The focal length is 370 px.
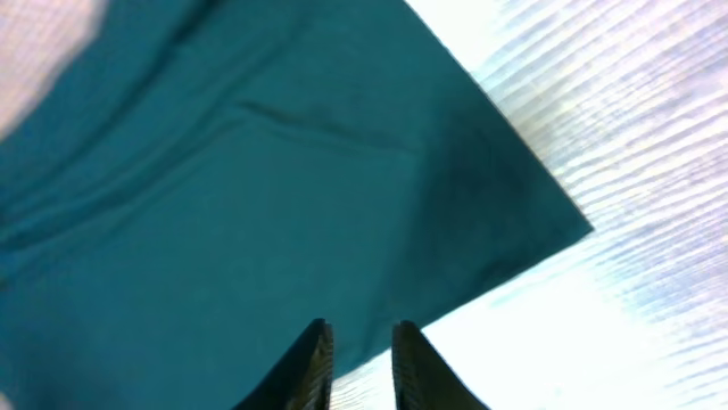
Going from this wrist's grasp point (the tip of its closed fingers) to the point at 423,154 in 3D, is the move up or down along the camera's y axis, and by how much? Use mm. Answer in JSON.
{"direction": "up", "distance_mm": 71}

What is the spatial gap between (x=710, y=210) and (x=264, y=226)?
0.326 meters

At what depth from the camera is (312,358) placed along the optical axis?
0.072 metres

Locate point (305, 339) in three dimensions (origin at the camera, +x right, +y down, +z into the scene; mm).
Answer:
(-12, 29, 78)

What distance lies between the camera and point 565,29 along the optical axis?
23.7 cm

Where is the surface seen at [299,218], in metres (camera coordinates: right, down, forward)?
(-0.051, 0.012, 0.309)

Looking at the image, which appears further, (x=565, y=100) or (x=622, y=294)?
(x=622, y=294)

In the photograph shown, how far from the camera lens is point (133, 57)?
304 mm

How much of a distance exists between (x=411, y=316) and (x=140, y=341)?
11.16 inches

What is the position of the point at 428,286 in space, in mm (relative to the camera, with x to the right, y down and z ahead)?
(55, 67, 299)

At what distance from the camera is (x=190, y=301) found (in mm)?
353

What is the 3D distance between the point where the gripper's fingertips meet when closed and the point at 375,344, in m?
0.244

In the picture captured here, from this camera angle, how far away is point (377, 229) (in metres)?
0.297

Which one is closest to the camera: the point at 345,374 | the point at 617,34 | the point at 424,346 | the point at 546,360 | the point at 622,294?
the point at 424,346

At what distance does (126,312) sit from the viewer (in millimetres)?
372

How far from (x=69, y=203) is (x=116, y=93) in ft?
0.405

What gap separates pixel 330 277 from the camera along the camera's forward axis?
12.42 inches

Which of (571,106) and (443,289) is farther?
(443,289)

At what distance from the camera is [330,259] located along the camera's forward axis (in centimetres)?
31.2

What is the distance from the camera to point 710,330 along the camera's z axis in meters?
0.264

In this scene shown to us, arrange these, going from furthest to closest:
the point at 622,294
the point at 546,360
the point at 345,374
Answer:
the point at 345,374, the point at 546,360, the point at 622,294

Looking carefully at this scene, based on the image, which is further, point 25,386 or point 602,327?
point 25,386

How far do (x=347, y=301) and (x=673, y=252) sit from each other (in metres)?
0.244

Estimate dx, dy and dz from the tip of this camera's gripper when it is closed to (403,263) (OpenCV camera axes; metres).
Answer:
(0.035, 0.014, 0.204)

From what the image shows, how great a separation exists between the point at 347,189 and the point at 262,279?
0.116 meters

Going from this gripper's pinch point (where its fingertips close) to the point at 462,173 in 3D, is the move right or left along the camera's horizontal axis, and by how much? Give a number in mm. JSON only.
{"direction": "right", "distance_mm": 76}

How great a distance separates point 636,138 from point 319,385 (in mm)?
265
